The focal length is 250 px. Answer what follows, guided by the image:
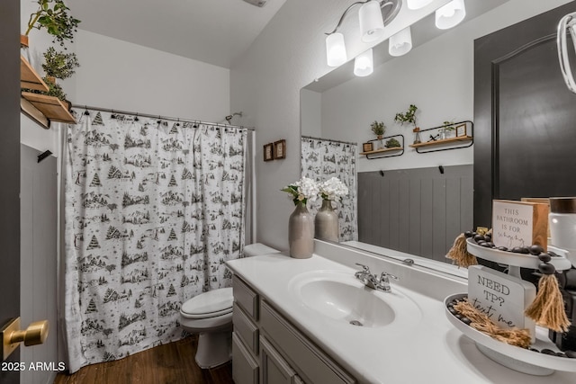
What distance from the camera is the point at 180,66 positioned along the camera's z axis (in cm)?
262

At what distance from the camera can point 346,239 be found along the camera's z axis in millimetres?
1465

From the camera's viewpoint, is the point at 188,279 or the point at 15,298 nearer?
the point at 15,298

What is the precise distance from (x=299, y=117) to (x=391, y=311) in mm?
1302

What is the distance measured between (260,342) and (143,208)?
4.64 ft

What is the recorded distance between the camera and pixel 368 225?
1.33 meters

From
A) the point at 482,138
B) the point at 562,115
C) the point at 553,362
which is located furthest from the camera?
the point at 482,138

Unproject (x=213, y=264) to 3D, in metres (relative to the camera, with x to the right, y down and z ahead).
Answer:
(-0.66, 0.65, 2.22)

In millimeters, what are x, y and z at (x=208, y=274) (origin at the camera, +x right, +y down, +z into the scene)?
(-710, 738, 2207)

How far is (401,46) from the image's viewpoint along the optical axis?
3.67 feet

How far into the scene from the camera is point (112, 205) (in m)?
1.84

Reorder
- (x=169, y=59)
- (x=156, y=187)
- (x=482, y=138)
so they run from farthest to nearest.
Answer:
(x=169, y=59) > (x=156, y=187) > (x=482, y=138)

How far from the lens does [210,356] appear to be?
1.77 m

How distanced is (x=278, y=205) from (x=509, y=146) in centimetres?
149

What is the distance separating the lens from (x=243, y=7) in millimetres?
1935

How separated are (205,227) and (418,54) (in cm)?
194

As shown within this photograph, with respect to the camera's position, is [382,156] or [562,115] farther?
[382,156]

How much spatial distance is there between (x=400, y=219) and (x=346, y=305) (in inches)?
18.4

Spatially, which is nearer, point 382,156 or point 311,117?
point 382,156

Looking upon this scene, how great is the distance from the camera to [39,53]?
1.39 meters

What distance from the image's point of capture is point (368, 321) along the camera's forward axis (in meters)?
1.03

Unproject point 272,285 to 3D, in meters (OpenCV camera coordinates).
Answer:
(-0.07, 0.42, 1.12)

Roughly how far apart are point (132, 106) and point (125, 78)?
260mm
